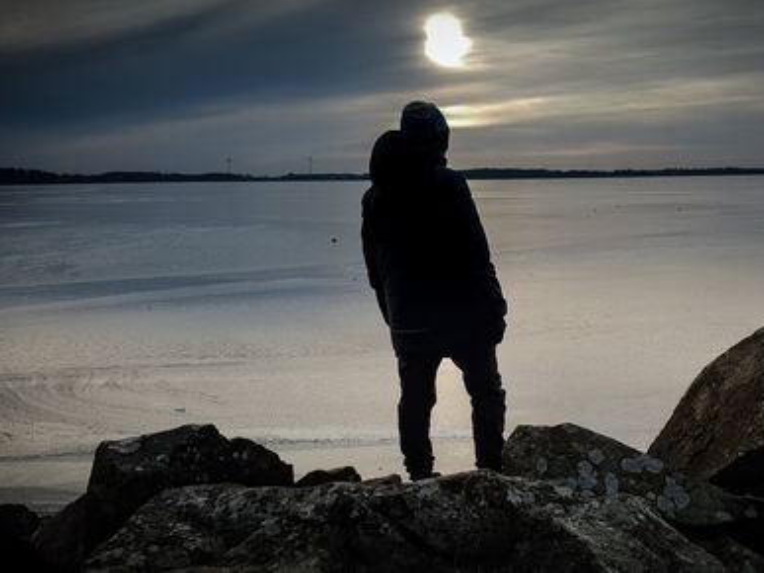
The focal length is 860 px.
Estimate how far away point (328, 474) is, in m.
4.934
